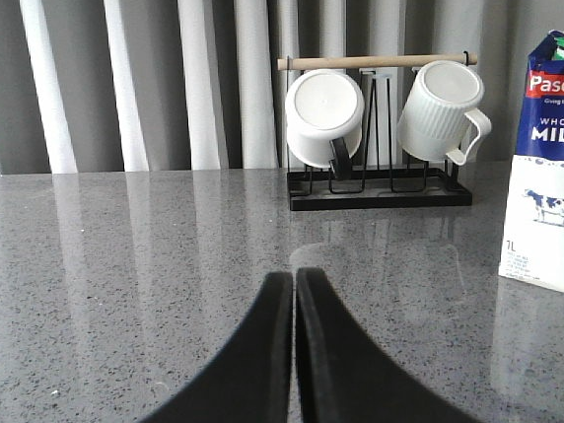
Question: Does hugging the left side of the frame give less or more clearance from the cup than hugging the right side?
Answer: More

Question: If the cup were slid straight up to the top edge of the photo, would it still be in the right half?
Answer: Yes

